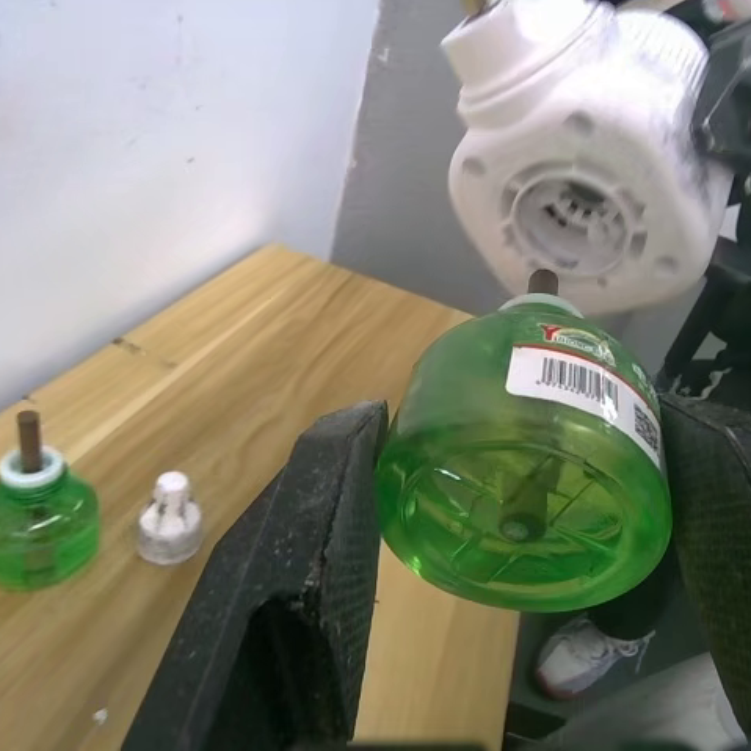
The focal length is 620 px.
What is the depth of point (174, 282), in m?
0.47
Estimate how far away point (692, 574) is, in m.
0.08
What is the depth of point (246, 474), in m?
0.33
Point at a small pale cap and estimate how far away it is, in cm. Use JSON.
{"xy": [168, 521], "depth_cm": 26.9}
